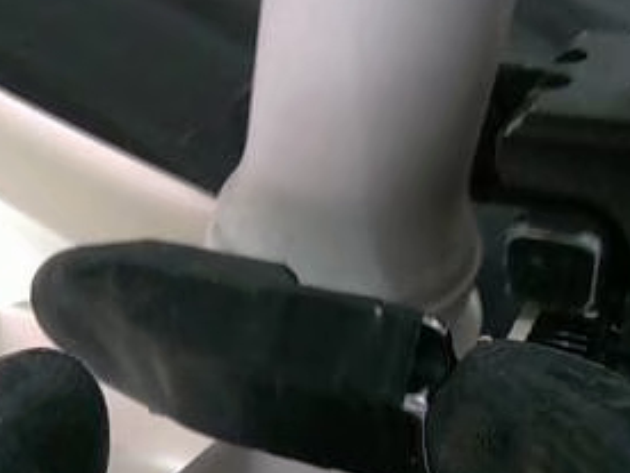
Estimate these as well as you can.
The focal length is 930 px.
From this vantage point, how far off is the surface at (14, 35)? Tell me briefly. About 27.1cm.
Let me know the depth of the surface at (318, 129). Tell me briefly. About 14.2cm from the camera.
What's the front-to-back distance from the surface at (398, 181) to the surface at (71, 53), relative to the camera? Tell me briefly. 11.8cm, approximately.
Checking: how far is the surface at (526, 199) from my camera right now? Tell me briefly. Looks like 12.3cm.
